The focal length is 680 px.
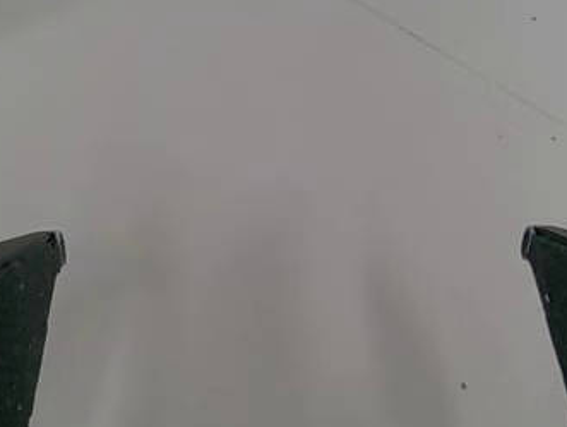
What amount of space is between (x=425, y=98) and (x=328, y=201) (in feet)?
0.317

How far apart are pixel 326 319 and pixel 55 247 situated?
0.106m

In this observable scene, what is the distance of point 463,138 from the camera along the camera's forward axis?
0.915ft

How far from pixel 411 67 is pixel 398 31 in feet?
0.137

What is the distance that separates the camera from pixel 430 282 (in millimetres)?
208

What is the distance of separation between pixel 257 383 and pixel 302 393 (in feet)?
0.038

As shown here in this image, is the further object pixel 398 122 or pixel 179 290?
pixel 398 122

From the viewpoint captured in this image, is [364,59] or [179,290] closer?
[179,290]

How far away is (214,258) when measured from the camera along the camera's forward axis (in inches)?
8.12

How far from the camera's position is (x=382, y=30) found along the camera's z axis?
1.179ft

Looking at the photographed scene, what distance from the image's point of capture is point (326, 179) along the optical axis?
24.4cm

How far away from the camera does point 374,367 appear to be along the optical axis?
180mm

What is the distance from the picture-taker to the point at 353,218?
0.750 ft

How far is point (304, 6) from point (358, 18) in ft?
0.103

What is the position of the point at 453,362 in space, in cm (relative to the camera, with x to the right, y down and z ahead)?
(4.6, 4.0, 18.4)

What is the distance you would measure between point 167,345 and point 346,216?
8.0cm

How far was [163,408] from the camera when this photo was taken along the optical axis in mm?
164

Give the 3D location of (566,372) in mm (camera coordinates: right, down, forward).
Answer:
(39, 22, 93)

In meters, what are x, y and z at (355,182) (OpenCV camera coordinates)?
(0.026, -0.011, 0.245)

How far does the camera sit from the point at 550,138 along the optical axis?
0.938 feet
